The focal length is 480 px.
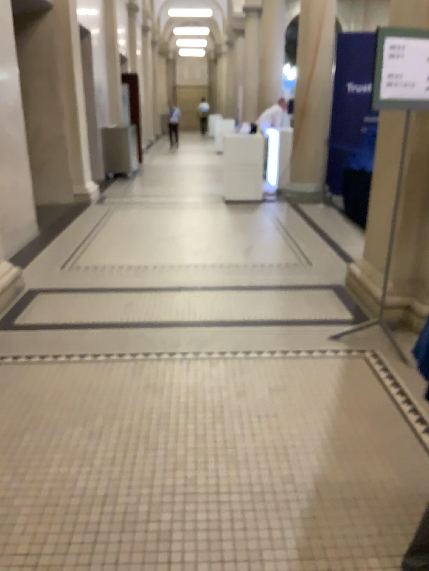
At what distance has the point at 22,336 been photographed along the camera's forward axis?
3180 millimetres

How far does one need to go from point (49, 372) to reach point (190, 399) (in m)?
0.86

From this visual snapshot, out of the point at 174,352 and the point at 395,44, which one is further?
the point at 174,352

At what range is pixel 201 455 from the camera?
2102 millimetres

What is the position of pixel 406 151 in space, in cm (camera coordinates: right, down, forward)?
(109, -72, 273)

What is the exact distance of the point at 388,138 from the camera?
2.82m

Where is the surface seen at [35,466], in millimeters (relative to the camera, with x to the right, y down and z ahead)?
(-752, 792, 2043)

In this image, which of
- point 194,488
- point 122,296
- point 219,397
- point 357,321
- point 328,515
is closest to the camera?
point 328,515

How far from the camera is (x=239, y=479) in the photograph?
1.97 m

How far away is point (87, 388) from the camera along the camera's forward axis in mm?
2605

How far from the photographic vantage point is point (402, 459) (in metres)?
2.07

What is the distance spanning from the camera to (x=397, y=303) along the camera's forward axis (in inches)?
132

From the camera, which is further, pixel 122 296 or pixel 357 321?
pixel 122 296

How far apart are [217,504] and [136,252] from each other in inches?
134

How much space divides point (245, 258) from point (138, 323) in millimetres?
1688

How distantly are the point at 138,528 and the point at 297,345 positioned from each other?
1630 millimetres

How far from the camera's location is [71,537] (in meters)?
1.71

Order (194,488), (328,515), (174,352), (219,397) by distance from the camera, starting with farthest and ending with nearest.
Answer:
1. (174,352)
2. (219,397)
3. (194,488)
4. (328,515)

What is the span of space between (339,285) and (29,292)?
2.57 metres

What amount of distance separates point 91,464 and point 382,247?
2.26 metres

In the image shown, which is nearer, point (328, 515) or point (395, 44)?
point (328, 515)

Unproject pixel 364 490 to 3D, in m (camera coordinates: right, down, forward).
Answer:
(0.59, 0.84, 1.91)

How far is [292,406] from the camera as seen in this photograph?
244 cm
